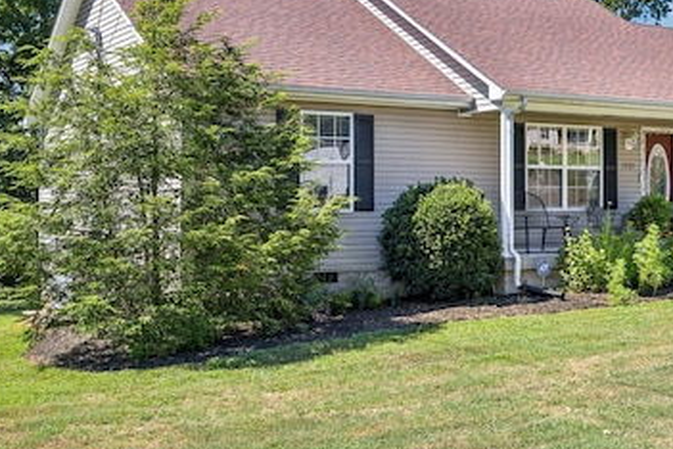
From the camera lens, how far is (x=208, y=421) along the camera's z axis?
708cm

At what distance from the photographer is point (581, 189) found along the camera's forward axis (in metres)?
15.5

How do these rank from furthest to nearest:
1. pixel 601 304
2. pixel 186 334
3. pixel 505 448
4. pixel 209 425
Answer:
1. pixel 601 304
2. pixel 186 334
3. pixel 209 425
4. pixel 505 448

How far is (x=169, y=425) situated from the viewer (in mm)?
7069

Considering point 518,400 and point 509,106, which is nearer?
point 518,400

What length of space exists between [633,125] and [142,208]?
955 cm

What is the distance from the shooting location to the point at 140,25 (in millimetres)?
10313

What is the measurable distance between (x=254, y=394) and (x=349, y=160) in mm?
6050

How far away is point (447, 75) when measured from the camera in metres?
14.7

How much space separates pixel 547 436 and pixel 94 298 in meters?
5.12

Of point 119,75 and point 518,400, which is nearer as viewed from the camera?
point 518,400

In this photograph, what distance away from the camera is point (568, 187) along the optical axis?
15.3m

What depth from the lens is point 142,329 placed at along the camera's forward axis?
9707 mm

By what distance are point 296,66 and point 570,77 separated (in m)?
4.58

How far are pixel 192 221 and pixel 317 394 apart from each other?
3174 millimetres

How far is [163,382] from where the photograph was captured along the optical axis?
338 inches

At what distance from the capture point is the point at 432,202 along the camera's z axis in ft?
41.4

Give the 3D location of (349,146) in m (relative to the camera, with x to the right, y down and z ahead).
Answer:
(0.20, -1.11, 13.41)

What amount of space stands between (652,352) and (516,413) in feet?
7.82

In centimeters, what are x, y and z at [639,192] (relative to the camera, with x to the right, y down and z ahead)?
(538, -56, 1622)

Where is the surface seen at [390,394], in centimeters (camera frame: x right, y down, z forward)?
(43, 135, 748)

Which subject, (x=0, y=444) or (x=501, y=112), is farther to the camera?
(x=501, y=112)

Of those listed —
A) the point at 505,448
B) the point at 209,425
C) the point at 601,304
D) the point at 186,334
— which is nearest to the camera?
the point at 505,448
